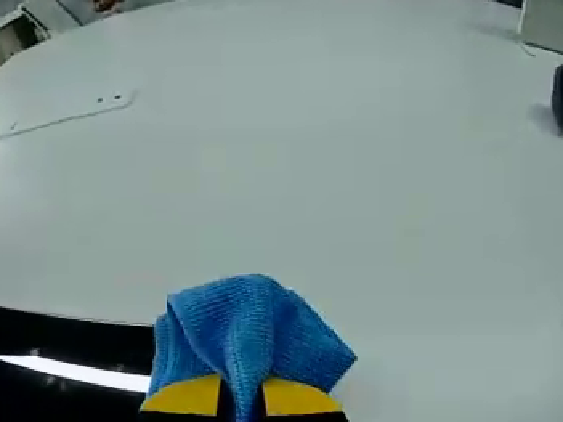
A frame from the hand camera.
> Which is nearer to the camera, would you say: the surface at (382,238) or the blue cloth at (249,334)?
the blue cloth at (249,334)
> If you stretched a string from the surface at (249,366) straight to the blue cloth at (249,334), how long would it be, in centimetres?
about 1.0 centimetres
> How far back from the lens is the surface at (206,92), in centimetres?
about 42.3 centimetres
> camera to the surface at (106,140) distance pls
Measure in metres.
about 0.375 metres
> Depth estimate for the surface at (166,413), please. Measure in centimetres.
about 7.4 centimetres
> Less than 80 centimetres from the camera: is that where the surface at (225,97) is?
yes
